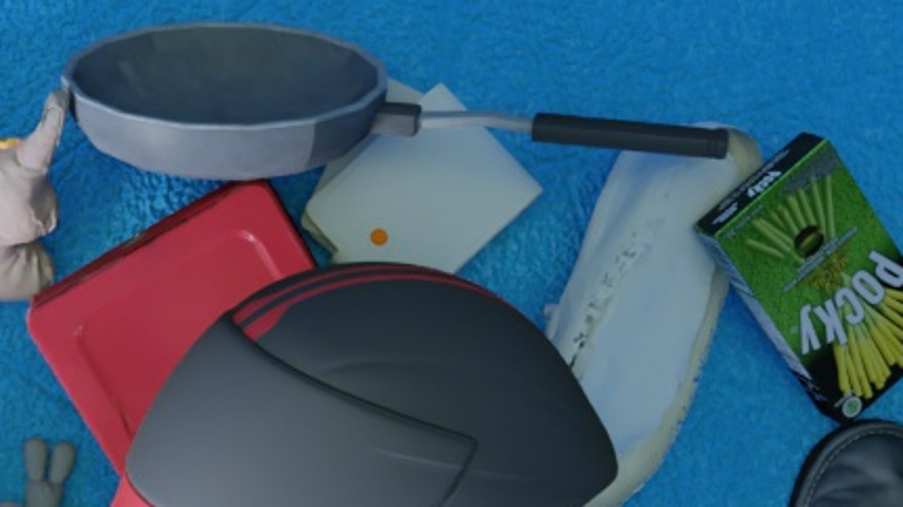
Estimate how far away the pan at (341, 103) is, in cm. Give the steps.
Endpoints: (80, 132), (738, 132)
Physical size ≈ 35.4 cm
Size in pixels = 738 - 80 = 658 px
Focal length ≈ 1920 px
Depth = focal length × physical size / size in pixels = 1920 × 35.4 / 658 = 103.3 cm
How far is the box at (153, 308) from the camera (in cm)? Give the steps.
Endpoints: (64, 391), (303, 240)
Physical size ≈ 15.7 cm
Size in pixels = √((303 - 64)² + (391 - 240)²) = 283 px
Depth = focal length × physical size / size in pixels = 1920 × 15.7 / 283 = 106.5 cm
